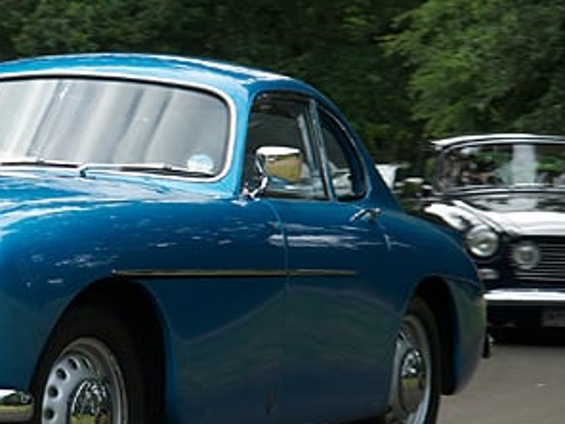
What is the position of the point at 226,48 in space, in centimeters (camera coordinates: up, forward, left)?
(370, 5408, 128)

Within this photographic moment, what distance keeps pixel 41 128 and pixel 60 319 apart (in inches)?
62.8

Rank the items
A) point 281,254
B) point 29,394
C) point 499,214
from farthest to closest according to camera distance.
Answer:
point 499,214
point 281,254
point 29,394

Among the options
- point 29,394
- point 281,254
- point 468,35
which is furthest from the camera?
point 468,35

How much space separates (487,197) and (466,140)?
608 mm

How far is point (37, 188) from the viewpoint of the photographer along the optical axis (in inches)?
330

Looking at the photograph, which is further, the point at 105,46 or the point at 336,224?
the point at 105,46

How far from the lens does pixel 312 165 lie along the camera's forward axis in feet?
32.8

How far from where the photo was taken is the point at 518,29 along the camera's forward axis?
157 feet

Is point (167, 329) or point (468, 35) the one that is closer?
point (167, 329)

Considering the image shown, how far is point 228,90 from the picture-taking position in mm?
9535

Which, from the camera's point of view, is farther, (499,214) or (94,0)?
(94,0)

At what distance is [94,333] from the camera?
8.01 meters

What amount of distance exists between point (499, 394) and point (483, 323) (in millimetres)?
3986

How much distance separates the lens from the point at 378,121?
56.9m

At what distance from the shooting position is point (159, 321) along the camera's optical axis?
835 centimetres

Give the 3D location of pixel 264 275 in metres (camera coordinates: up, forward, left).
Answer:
(-0.24, 9.03, 0.07)

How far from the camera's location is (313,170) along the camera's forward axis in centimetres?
999

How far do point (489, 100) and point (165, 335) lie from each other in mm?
41848

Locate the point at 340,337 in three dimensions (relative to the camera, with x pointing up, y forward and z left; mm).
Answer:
(-505, 9632, -235)

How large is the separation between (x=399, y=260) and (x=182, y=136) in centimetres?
134

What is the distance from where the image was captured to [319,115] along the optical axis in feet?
34.1

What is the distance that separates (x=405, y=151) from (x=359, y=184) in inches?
2107
